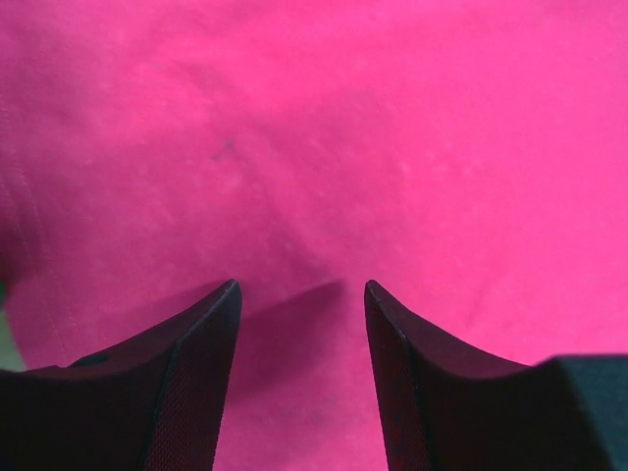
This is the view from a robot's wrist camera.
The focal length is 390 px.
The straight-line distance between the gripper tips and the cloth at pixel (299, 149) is fifty-five millimetres.
